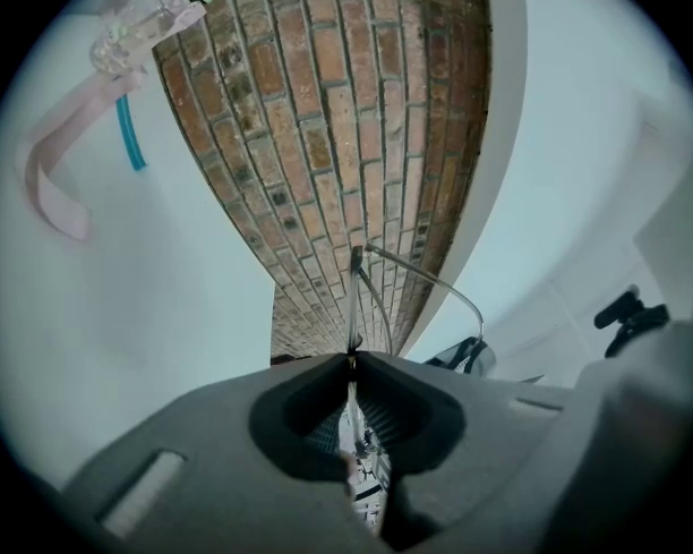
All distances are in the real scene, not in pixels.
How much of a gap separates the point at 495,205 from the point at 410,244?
31.6 centimetres

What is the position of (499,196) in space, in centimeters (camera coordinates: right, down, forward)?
(37.7, -19.8, 30.7)

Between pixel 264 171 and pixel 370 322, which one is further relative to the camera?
pixel 370 322

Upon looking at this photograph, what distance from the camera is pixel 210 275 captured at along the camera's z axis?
0.996 feet

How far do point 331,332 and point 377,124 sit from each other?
1.08 meters

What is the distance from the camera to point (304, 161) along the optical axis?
326 millimetres

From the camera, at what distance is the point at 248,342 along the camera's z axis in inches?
15.53

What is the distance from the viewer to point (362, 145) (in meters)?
0.32

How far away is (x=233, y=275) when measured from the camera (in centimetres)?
38.4

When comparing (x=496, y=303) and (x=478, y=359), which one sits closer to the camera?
(x=478, y=359)

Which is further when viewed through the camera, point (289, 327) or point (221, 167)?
point (289, 327)

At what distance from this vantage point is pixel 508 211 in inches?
13.32

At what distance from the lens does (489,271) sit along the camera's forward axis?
561 millimetres

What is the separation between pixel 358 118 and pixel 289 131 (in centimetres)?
14.4

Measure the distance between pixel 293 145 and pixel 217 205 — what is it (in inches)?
8.97

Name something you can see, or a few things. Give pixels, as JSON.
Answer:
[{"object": "thin metal wire-framed glasses", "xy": [354, 292]}]

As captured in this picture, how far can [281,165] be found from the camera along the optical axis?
1.058 ft

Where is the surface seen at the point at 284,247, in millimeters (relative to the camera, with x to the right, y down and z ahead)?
(-188, -89, 501)
